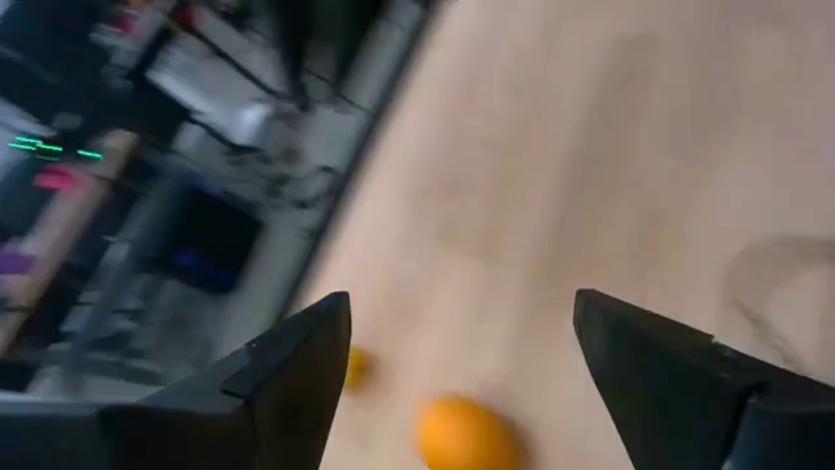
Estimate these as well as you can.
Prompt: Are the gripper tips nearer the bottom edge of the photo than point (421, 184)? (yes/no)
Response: Yes.

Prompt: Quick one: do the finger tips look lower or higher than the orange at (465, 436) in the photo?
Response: Higher.

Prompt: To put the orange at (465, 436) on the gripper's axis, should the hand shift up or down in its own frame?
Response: down

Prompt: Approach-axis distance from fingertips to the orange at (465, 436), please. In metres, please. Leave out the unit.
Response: 0.122

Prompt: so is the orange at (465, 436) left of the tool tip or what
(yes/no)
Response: No.

